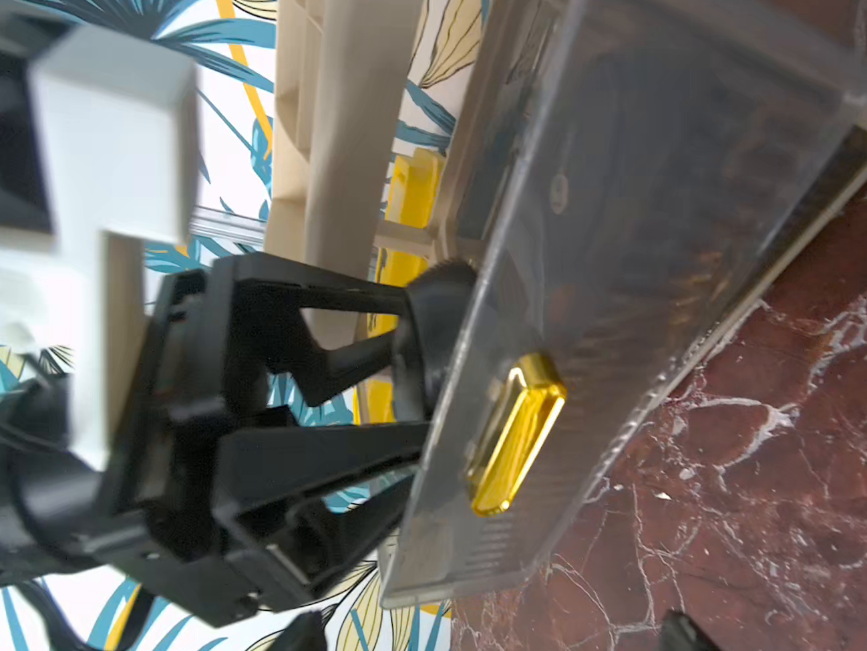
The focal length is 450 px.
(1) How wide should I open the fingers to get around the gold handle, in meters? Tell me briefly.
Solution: To fit around the gold handle, the fingers should spread 0.014 meters.
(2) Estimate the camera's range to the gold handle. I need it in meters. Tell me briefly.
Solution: Seen from the camera, the gold handle lies at a depth of 0.112 meters.
